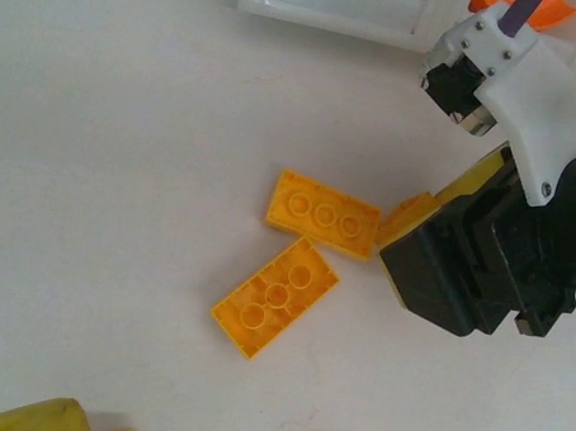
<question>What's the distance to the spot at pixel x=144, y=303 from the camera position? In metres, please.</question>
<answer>0.253 m</answer>
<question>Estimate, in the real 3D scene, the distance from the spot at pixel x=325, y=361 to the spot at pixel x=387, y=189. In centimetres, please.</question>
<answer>11.1 cm</answer>
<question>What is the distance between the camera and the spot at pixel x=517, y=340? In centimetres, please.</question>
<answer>31.2 cm</answer>
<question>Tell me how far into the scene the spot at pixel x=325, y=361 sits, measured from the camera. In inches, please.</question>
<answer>10.7 in</answer>
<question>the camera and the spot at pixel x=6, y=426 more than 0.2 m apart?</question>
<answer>no</answer>
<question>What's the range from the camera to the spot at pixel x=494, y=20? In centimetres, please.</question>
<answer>18.1 cm</answer>
